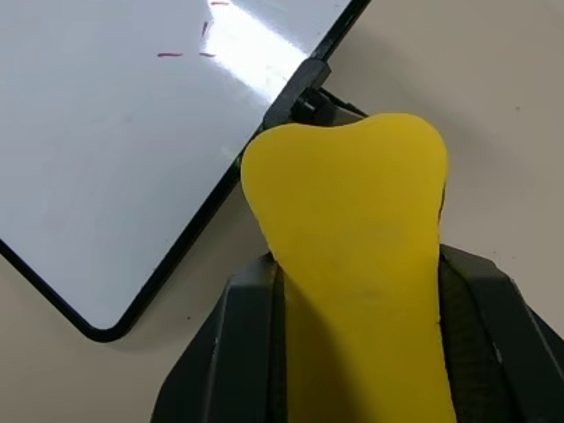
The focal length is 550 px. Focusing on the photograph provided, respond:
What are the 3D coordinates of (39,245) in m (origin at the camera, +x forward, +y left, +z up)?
(0.227, 0.098, -0.014)

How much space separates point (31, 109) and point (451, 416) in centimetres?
21.2

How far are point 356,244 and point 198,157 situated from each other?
0.437 feet

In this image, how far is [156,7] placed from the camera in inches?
8.79

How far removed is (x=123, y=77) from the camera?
224 mm

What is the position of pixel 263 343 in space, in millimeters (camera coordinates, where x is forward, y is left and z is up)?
(70, 2, -17)

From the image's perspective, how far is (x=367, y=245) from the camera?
8.9 centimetres

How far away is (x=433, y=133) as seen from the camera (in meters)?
0.097

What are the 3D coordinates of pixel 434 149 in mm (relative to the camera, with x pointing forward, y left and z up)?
(96, -27, 11)

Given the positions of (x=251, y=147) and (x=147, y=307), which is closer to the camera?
(x=251, y=147)

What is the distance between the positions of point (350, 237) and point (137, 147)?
0.149 meters

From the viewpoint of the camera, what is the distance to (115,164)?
22.1 centimetres

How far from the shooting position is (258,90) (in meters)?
0.208

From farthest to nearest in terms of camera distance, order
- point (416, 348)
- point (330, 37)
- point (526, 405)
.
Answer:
point (330, 37), point (416, 348), point (526, 405)

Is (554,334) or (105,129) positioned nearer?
(554,334)

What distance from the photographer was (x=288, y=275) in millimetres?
91

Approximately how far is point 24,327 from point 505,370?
21.2 centimetres

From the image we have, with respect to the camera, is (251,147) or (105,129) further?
(105,129)

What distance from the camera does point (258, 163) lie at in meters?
0.098

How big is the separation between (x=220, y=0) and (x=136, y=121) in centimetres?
5.7

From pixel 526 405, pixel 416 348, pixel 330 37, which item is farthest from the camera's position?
pixel 330 37

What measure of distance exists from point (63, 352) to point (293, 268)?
6.58 inches

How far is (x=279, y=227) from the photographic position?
0.093 metres
